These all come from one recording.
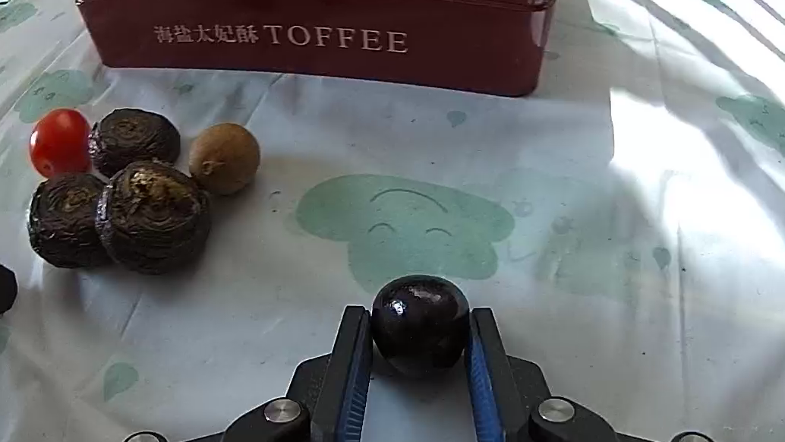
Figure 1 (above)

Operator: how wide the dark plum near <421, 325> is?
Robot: The width across the dark plum near <421, 325> works out to 2.4 cm.
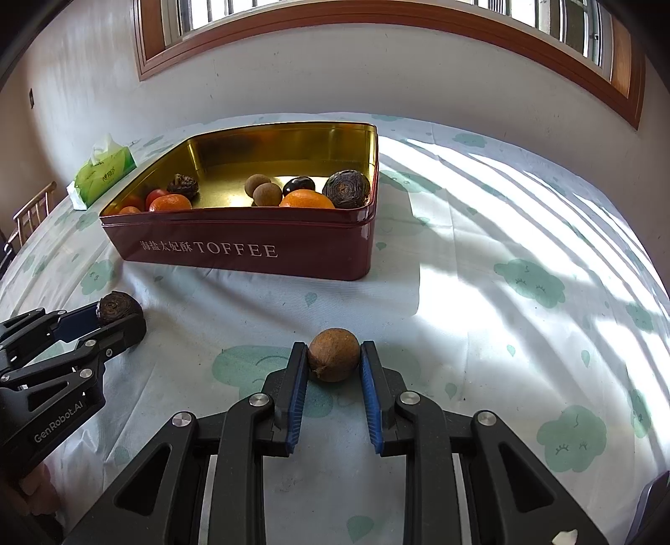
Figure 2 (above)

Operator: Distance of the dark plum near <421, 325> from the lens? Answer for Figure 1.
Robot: Along the camera's viewing axis, the dark plum near <421, 325> is 10.7 cm out.
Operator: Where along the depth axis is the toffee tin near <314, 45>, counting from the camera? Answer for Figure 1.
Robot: The depth of the toffee tin near <314, 45> is 18.3 cm.
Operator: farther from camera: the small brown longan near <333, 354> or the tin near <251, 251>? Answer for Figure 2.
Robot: Comparing the small brown longan near <333, 354> with the tin near <251, 251>, the object at greater depth is the tin.
